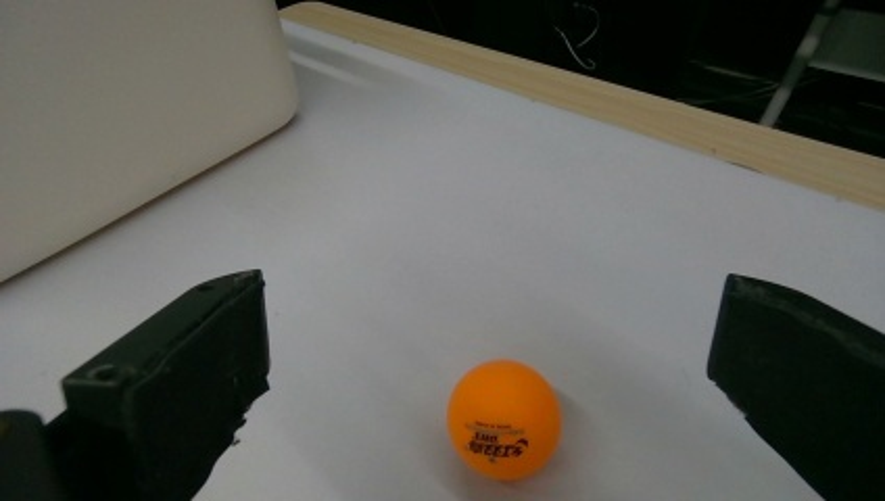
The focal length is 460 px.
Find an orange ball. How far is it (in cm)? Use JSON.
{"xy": [506, 422], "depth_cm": 14.5}
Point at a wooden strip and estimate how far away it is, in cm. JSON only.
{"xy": [831, 170], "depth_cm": 30.5}
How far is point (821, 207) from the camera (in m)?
0.25
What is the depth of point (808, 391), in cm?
7.1
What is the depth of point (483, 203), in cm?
26.8
